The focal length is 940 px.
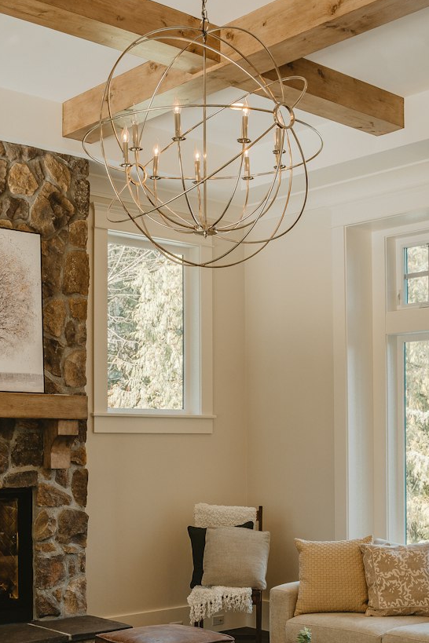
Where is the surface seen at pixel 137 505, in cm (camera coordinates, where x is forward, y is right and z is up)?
(598, -49, -119)

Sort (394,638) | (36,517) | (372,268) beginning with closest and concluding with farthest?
(394,638) → (36,517) → (372,268)

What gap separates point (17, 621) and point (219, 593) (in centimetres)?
120

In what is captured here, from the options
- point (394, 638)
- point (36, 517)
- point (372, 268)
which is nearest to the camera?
point (394, 638)

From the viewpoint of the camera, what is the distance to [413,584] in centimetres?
478

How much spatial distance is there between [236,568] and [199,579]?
0.93ft

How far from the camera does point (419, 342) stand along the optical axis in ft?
19.4

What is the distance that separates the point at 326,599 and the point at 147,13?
3.01 meters

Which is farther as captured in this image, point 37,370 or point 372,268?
point 372,268

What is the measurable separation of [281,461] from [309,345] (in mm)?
837

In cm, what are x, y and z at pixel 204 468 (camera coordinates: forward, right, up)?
(643, -7, -101)

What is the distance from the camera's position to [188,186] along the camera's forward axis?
20.3 feet

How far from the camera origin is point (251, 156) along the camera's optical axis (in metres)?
6.20

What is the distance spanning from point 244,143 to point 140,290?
3.25 m

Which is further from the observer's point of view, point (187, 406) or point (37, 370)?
point (187, 406)

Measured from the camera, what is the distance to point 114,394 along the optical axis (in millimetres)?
6071

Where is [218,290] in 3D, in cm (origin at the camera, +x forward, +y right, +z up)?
(667, 2, 21)

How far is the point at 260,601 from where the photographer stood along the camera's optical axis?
5681 millimetres

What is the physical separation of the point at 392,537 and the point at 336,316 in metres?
1.46

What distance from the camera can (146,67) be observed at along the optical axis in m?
4.72

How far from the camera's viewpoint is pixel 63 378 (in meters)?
5.34

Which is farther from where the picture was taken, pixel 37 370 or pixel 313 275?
pixel 313 275

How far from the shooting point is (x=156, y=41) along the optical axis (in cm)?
402
